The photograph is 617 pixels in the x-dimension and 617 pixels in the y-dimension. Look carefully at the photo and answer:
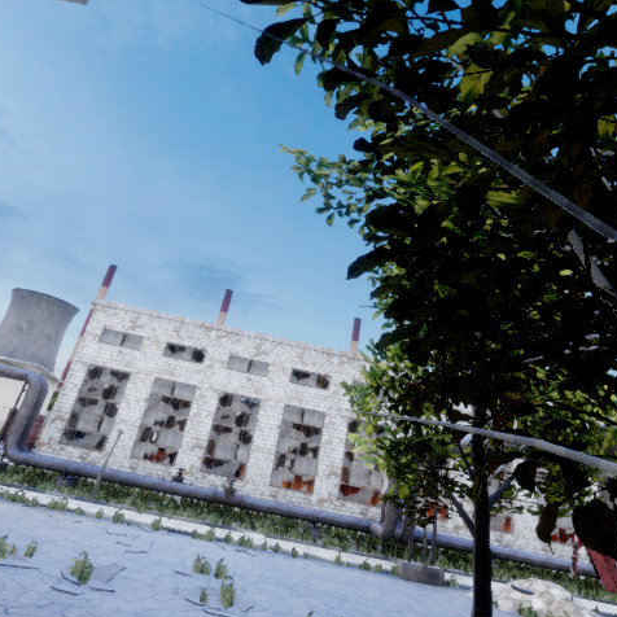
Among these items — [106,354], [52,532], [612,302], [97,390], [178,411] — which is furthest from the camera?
[178,411]

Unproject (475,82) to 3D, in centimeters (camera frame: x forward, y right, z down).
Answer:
(204, 85, -116)

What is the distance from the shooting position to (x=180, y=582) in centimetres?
1159

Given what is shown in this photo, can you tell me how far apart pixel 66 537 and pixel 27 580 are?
437 centimetres

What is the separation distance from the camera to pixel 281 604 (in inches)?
455

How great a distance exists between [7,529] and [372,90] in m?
16.3

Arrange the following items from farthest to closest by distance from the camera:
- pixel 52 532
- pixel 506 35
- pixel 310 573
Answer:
pixel 310 573 → pixel 52 532 → pixel 506 35

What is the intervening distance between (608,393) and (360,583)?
1512 centimetres

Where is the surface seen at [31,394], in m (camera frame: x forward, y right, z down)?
(23.09, -15.29, 4.65)

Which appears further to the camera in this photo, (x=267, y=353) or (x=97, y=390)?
(x=97, y=390)

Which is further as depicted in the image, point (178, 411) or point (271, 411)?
point (178, 411)

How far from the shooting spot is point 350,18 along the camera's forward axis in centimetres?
267

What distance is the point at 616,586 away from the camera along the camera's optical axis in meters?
15.3

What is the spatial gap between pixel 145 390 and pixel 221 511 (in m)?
9.62

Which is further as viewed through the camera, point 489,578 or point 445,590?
point 445,590

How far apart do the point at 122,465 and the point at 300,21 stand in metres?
29.8

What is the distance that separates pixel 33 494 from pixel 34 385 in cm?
641

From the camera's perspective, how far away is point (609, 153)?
340cm

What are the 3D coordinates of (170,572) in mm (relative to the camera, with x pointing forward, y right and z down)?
(12288, -3923, 7396)

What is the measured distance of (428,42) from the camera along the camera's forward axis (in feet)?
4.57

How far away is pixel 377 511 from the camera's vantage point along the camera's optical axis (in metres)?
27.8

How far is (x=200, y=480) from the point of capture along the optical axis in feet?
88.4

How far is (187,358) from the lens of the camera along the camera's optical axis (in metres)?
41.1
